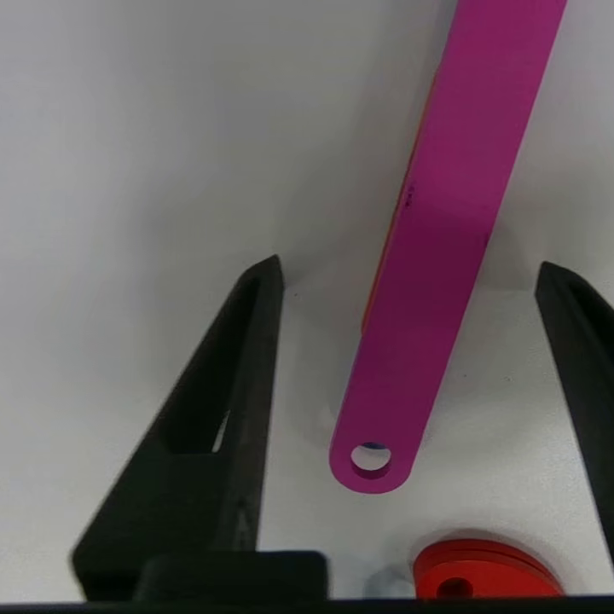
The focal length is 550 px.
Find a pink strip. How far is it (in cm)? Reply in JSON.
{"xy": [501, 39], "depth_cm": 10.1}
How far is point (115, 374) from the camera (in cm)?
13.2
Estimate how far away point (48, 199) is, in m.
0.121
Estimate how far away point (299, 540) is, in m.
0.146
